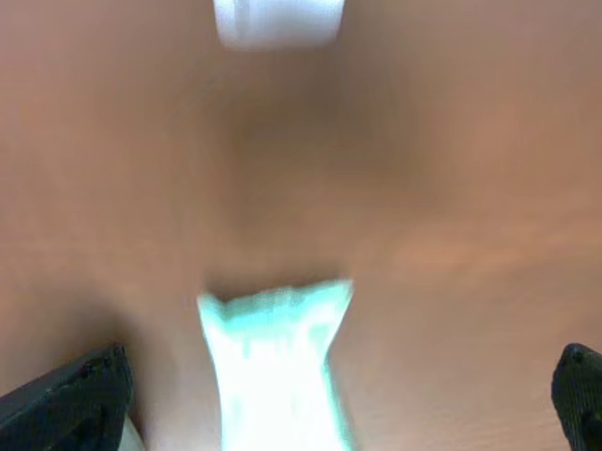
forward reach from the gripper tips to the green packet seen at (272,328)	155 millimetres.
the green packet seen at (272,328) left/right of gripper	Left.
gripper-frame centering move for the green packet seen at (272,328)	Left: 42 millimetres, down: 123 millimetres.
